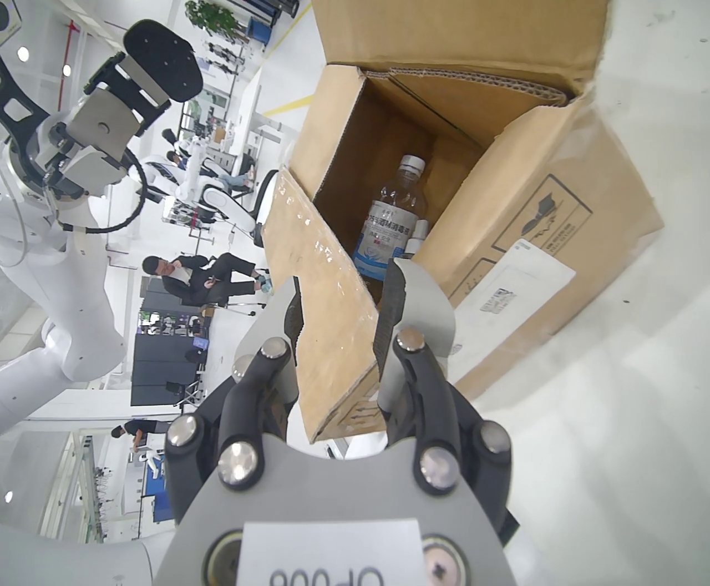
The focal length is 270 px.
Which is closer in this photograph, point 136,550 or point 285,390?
point 285,390

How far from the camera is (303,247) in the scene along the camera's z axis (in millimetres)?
240

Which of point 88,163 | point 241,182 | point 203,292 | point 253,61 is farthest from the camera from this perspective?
point 253,61

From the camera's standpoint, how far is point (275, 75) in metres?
4.112

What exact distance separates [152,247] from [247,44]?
451.0 cm

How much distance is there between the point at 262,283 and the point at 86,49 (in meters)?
6.927

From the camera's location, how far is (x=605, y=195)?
0.119 meters

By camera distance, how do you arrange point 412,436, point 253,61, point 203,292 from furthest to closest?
1. point 253,61
2. point 203,292
3. point 412,436

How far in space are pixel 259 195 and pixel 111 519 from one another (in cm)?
618.4

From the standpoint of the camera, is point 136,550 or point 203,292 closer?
point 136,550

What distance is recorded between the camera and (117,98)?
0.193 meters

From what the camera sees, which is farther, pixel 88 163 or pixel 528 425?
pixel 528 425

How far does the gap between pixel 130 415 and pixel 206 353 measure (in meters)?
1.795

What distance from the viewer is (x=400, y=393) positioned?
3.05 inches

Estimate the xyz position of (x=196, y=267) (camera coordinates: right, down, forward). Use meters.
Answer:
(-1.441, -0.118, 2.494)

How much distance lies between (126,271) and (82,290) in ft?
21.783

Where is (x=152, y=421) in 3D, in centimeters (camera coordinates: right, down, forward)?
(-337.9, 246.2, 437.5)

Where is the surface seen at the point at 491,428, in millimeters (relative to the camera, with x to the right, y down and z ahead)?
(36, 37, 63)

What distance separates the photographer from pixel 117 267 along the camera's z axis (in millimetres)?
5372

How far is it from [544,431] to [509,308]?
126 millimetres

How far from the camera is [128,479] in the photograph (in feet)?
13.971

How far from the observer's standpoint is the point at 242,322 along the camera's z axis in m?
3.325

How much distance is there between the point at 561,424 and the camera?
18.8 centimetres
